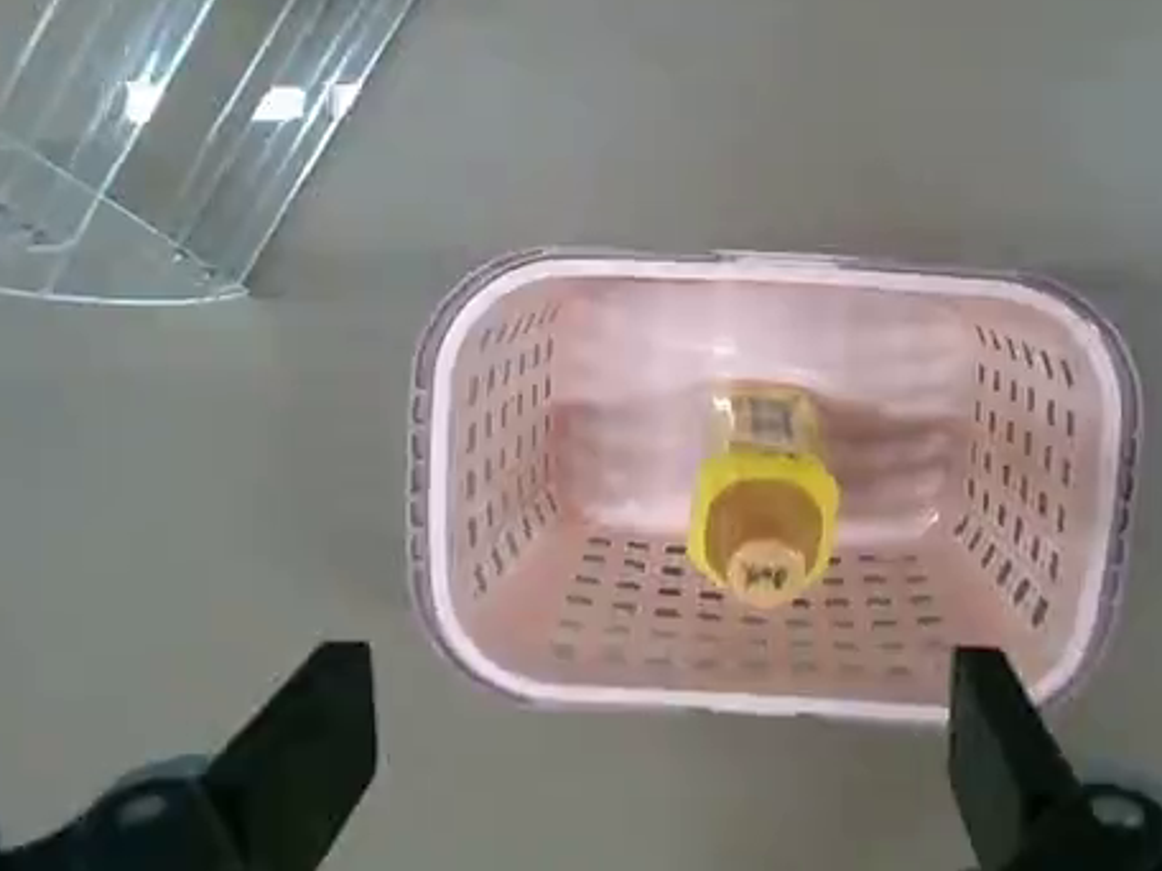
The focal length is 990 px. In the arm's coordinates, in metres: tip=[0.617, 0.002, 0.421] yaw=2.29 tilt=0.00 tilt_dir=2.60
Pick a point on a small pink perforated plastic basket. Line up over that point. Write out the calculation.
Small pink perforated plastic basket: pixel (974, 396)
Spot straight below the gripper: (716, 336)
Error right in the picture ≈ 0.144 m
Error up in the picture ≈ -0.032 m
Picture right, in the arm's axes = (cos(yaw), sin(yaw)) = (cos(2.29), sin(2.29)) = (-0.659, 0.752)
Picture up, in the arm's axes = (-sin(yaw), cos(yaw)) = (-0.752, -0.659)
Move = error right × picture right + error up × picture up = 0.144 × (-0.659, 0.752) + (-0.032) × (-0.752, -0.659) = (-0.071, 0.129) m
Goal = tip + move = (0.617, 0.002) + (-0.071, 0.129) = (0.546, 0.131) m
Distance to move = √((-0.071)² + 0.129²) = 0.147 m
Lined up to begin with (within 0.02 m)? 0.147 ≥ 0.02, so no
